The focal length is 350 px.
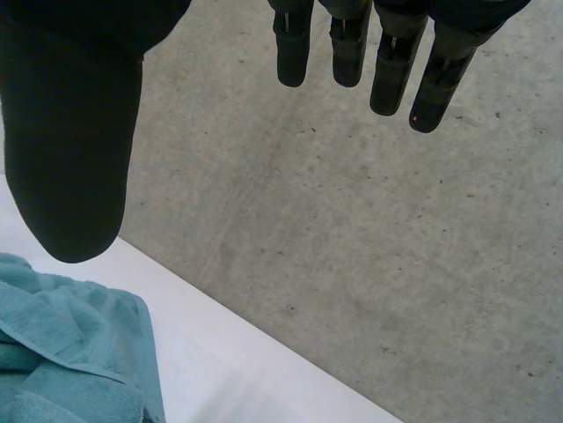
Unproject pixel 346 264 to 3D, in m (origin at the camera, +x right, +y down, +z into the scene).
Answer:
(0.136, 0.113, 0.699)

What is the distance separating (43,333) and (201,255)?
42.4cm

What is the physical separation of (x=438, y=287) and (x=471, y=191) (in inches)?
7.49

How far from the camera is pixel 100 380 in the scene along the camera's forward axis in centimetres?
34.3

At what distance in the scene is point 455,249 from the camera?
647 millimetres

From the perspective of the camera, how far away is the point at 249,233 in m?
0.75

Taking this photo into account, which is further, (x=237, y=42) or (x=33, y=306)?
(x=237, y=42)

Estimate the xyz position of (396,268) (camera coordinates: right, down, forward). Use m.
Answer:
(0.230, 0.116, 0.674)

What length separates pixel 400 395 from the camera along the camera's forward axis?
0.68 m

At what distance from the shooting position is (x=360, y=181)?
68.7 centimetres

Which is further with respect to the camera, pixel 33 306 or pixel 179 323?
pixel 179 323

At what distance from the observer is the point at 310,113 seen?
2.322 feet

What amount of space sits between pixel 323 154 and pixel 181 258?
1.290 feet

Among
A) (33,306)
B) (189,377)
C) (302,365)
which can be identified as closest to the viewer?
(33,306)

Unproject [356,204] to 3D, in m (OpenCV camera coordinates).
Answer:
(0.156, -0.007, 0.690)

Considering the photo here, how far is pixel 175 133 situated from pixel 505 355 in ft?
2.63

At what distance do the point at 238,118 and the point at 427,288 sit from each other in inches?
20.28

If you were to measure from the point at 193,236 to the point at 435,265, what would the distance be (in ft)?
1.66

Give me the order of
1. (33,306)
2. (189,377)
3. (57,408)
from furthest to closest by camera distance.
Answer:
1. (189,377)
2. (33,306)
3. (57,408)

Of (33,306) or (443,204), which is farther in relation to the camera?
(443,204)

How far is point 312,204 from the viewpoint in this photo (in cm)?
71.2

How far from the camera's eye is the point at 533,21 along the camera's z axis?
604mm

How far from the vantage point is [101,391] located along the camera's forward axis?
1.087 feet
